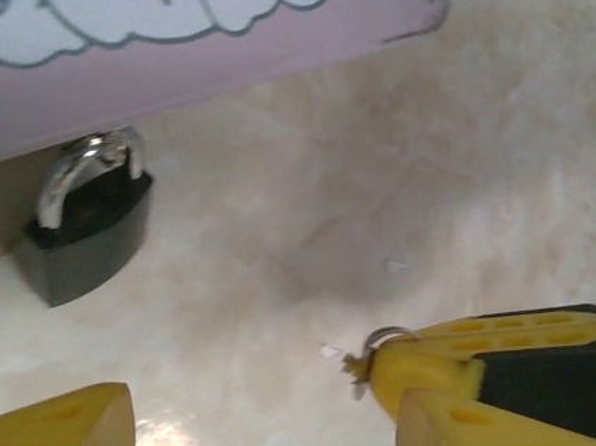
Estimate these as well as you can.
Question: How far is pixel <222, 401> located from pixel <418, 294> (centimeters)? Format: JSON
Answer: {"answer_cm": 11.5}

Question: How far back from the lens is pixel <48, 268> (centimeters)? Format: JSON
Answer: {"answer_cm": 11.9}

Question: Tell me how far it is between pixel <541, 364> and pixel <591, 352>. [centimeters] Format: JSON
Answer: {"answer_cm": 1.1}

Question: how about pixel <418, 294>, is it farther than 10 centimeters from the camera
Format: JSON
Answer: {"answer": true}

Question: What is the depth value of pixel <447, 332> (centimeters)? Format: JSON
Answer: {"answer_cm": 17.2}

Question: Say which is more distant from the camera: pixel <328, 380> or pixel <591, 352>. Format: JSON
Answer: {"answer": "pixel <328, 380>"}

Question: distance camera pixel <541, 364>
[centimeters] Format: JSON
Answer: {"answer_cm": 13.4}

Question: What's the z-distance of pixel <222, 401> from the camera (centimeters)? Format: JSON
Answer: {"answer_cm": 17.9}

